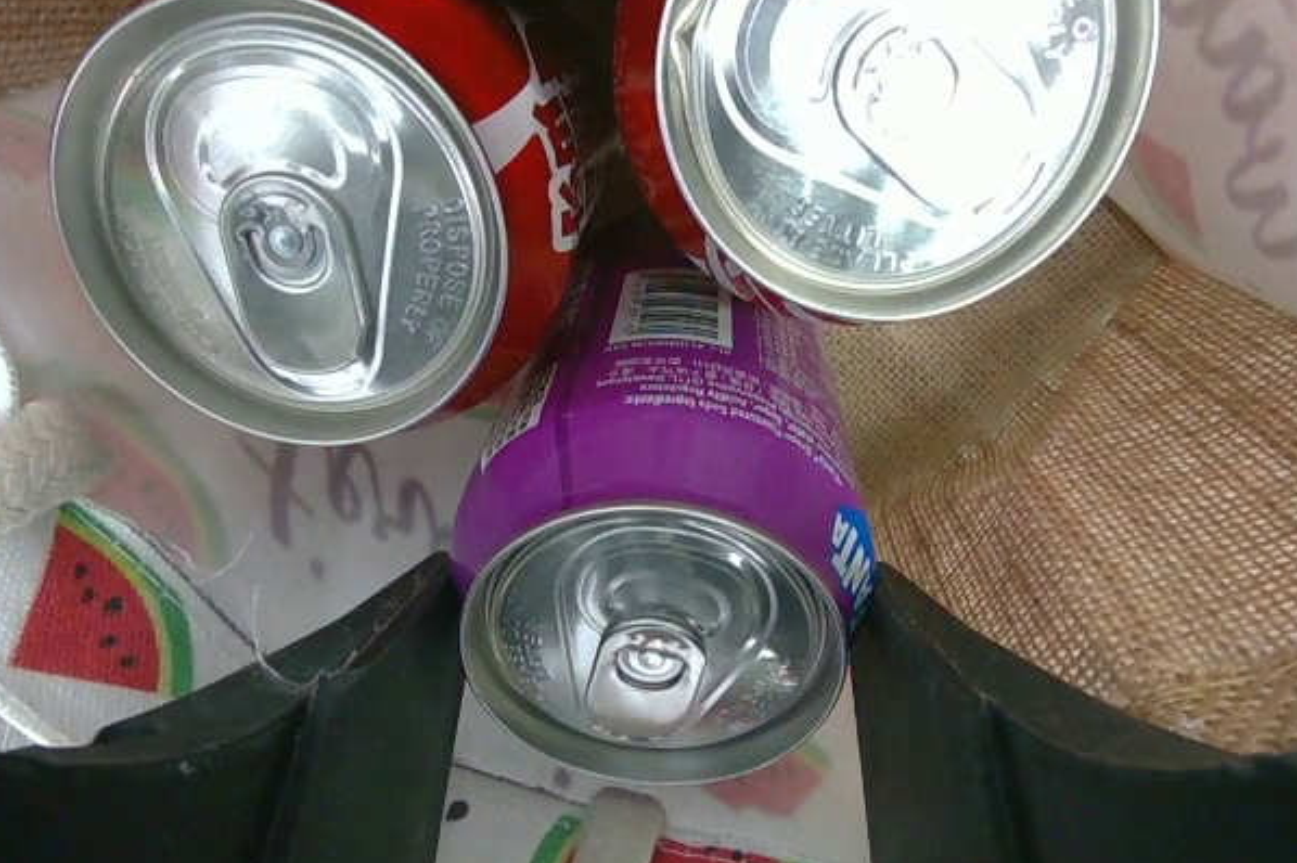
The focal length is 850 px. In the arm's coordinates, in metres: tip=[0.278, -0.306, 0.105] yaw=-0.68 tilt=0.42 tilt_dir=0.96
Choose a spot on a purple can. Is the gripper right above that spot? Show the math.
Purple can: at (662, 549)
Spot straight below the gripper: (653, 575)
Error right in the image ≈ 0.002 m
Error up in the image ≈ 0.023 m
Image right, in the arm's axes = (cos(yaw), sin(yaw)) = (cos(-0.68), sin(-0.68)) = (0.778, -0.629)
Image up, in the arm's axes = (-sin(yaw), cos(yaw)) = (0.629, 0.778)
Move = error right × image right + error up × image up = 0.002 × (0.778, -0.629) + 0.023 × (0.629, 0.778) = (0.016, 0.017) m
Goal = tip + move = (0.278, -0.306) + (0.016, 0.017) = (0.294, -0.289) m
Distance to move = √(0.016² + 0.017²) = 0.023 m
Lined up (within 0.02 m)? 0.023 ≥ 0.02, so no
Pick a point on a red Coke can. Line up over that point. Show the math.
Red Coke can: at (322, 194)
Spot straight below the gripper: (653, 575)
Error right in the image ≈ -0.037 m
Error up in the image ≈ 0.066 m
Image right, in the arm's axes = (cos(yaw), sin(yaw)) = (cos(-0.68), sin(-0.68)) = (0.778, -0.629)
Image up, in the arm's axes = (-sin(yaw), cos(yaw)) = (0.629, 0.778)
Move = error right × image right + error up × image up = -0.037 × (0.778, -0.629) + 0.066 × (0.629, 0.778) = (0.013, 0.075) m
Goal = tip + move = (0.278, -0.306) + (0.013, 0.075) = (0.291, -0.231) m
Distance to move = √(0.013² + 0.075²) = 0.076 m
Lined up before moving (within 0.02 m)? 0.076 ≥ 0.02, so no
